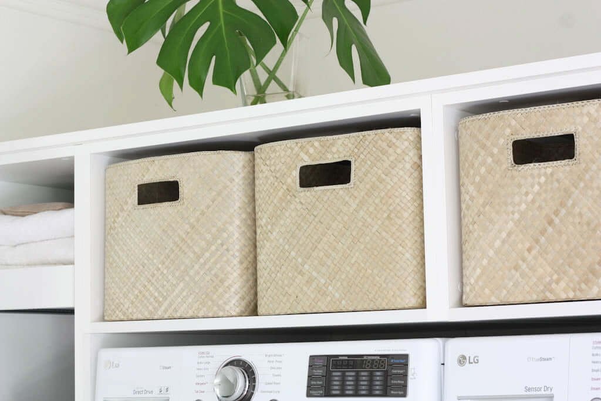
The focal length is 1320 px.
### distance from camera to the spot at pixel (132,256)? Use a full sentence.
The spot at pixel (132,256) appears at a camera distance of 264.2 cm.

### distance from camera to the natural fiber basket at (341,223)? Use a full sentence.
The natural fiber basket at (341,223) appears at a camera distance of 240.8 cm.

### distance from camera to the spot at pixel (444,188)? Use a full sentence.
The spot at pixel (444,188) appears at a camera distance of 233.1 cm.

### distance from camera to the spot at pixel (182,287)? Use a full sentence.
The spot at pixel (182,287) appears at a camera distance of 256.8 cm.

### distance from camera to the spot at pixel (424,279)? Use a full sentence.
The spot at pixel (424,279) appears at a camera distance of 234.8 cm.

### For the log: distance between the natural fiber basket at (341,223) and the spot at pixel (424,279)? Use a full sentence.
The natural fiber basket at (341,223) and the spot at pixel (424,279) sit about 18.5 cm from each other.

